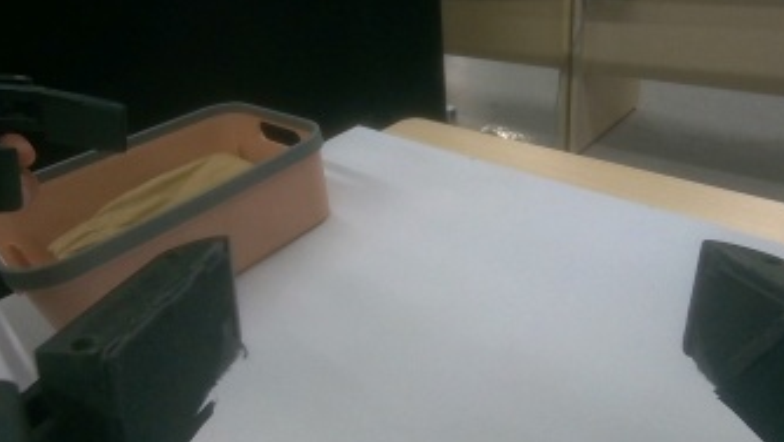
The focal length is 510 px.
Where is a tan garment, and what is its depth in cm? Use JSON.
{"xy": [184, 182], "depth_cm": 54.0}
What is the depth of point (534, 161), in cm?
60.1
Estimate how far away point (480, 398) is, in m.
0.31
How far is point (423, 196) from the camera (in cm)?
52.3
